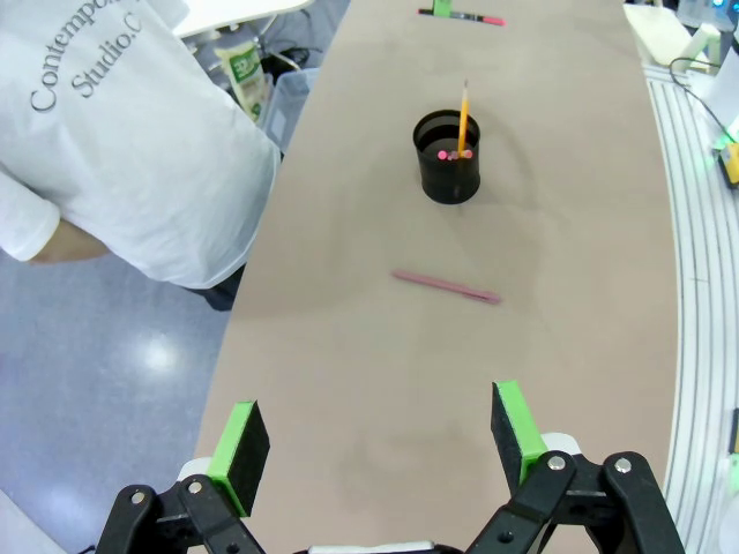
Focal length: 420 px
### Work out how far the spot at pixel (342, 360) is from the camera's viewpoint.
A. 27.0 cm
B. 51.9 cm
B

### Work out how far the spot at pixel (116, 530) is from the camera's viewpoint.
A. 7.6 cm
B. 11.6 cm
A

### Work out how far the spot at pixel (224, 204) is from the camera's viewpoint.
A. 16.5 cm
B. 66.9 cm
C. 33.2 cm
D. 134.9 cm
B

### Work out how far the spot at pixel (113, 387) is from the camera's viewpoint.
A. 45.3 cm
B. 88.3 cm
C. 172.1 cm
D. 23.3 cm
C

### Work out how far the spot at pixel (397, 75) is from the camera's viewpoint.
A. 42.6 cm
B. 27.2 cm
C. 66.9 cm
C

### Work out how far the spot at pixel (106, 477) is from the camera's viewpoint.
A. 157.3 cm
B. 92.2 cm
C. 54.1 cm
A

